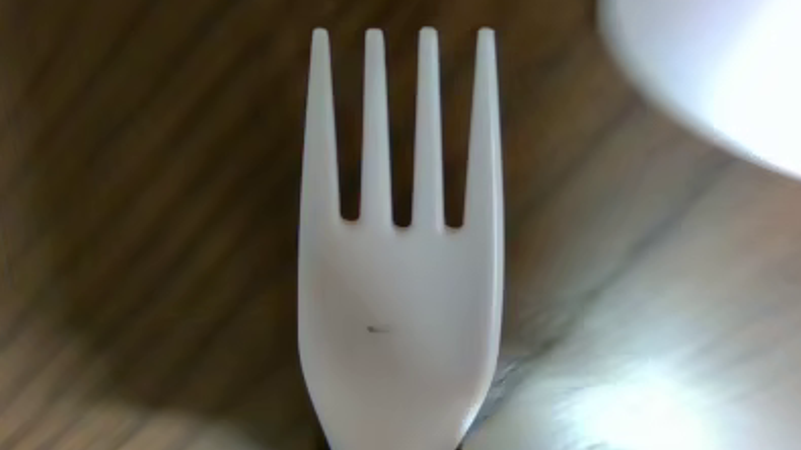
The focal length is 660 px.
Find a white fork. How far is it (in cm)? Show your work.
Pixel: (400, 284)
Endpoints: (299, 328), (499, 328)
Size in the image = 499 - 299 = 200 px
True size ≈ 2.6 cm
Depth = focal length · true size / size in the image = 660 · 2.6 / 200 = 8.6 cm
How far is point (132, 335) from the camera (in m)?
0.09
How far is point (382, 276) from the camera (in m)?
0.08
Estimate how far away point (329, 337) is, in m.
0.09
